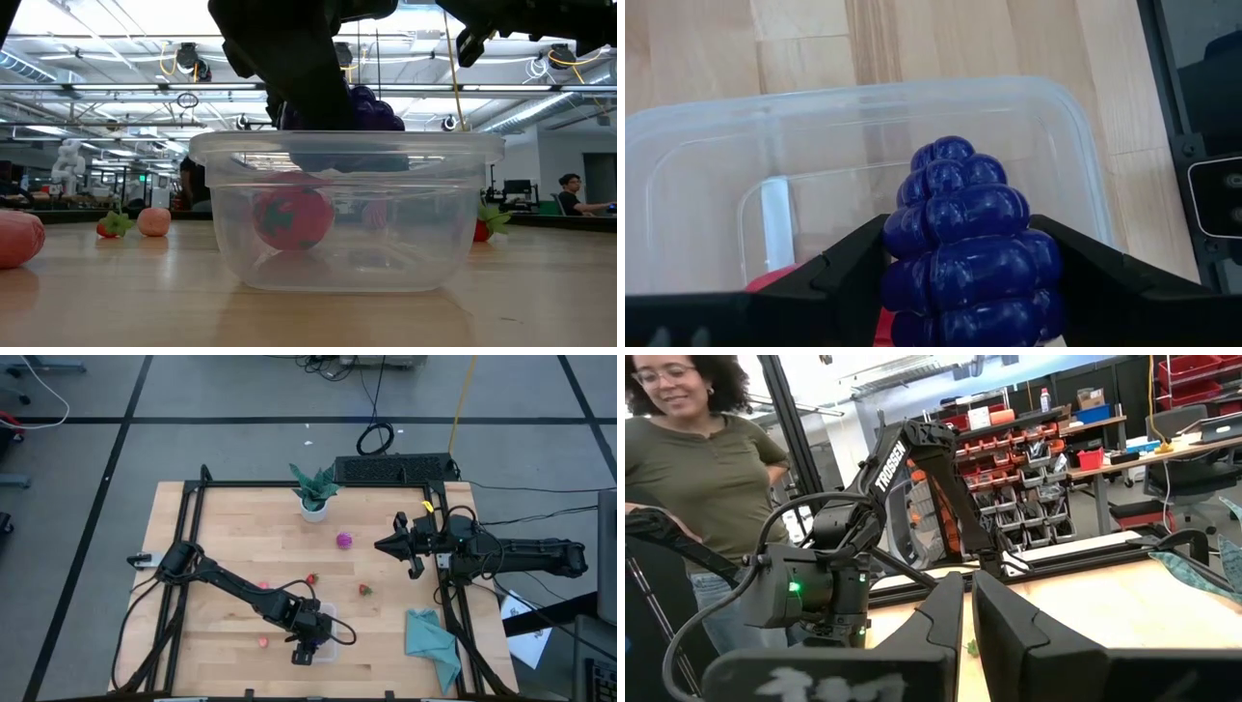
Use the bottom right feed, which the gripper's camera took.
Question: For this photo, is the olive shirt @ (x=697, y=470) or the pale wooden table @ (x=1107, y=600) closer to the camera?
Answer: The pale wooden table

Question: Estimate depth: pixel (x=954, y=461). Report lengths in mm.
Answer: 574 mm

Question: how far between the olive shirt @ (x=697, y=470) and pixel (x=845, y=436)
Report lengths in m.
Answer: 4.233 m

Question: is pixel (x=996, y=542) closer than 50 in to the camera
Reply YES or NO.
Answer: YES

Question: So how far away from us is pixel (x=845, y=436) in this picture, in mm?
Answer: 4764 mm

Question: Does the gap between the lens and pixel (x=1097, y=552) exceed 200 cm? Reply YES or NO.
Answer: NO

